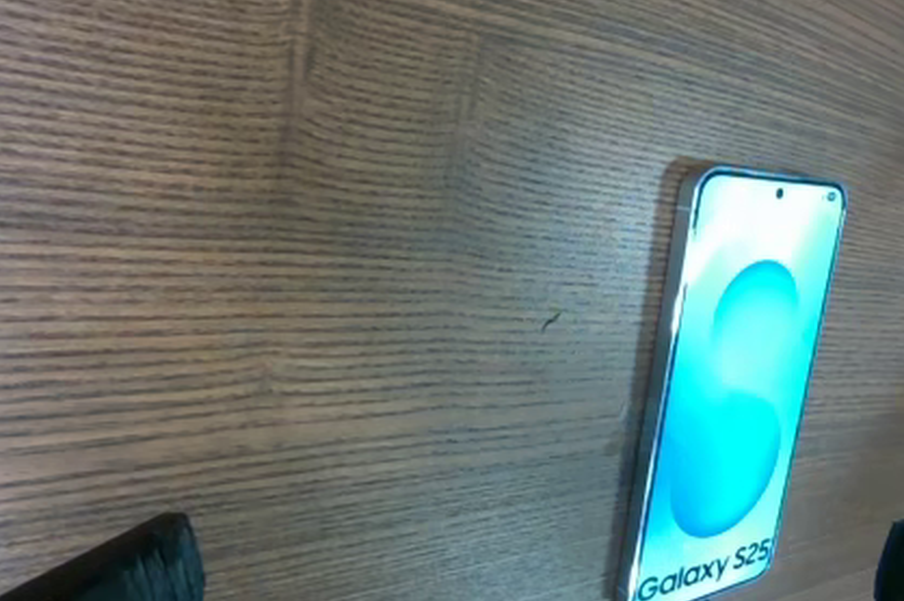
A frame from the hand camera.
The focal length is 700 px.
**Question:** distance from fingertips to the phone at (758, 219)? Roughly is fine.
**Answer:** about 14 centimeters

